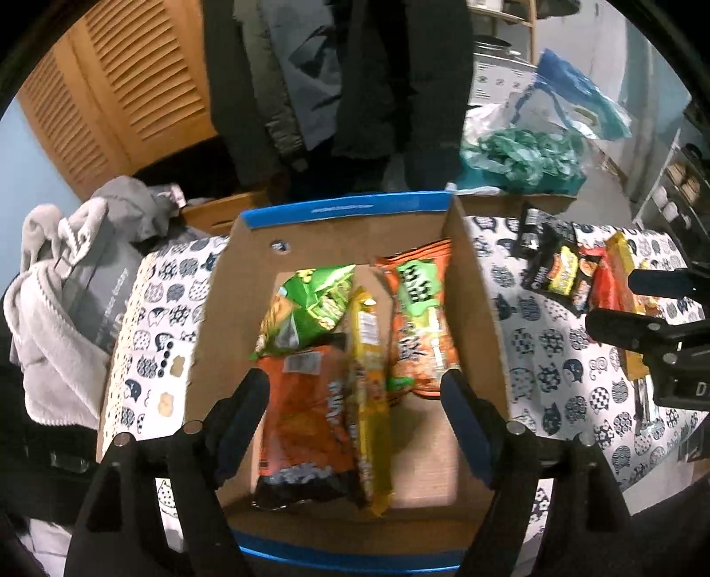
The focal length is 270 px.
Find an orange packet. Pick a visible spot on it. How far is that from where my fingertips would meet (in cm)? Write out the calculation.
Where the fingertips would meet: at (352, 370), depth ≈ 13.1 cm
Orange packet: at (422, 351), depth ≈ 23.5 cm
Ahead = object depth - fingertip depth = 23.5 - 13.1 = 10.4 cm
Right of the fingertips ≈ 6.2 cm
Down from the fingertips ≈ 1.2 cm
Distance = √(ahead² + right² + down²) = √(10.4² + 6.2² + 1.2²) = 12.2 cm
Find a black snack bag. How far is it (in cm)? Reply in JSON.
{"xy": [558, 273], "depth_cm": 26.2}
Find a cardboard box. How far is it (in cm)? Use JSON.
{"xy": [439, 505], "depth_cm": 19.7}
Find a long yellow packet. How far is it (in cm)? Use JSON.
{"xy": [366, 407], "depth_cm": 22.3}
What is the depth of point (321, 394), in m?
0.23
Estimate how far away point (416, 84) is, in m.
0.33
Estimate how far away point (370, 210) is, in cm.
26.4
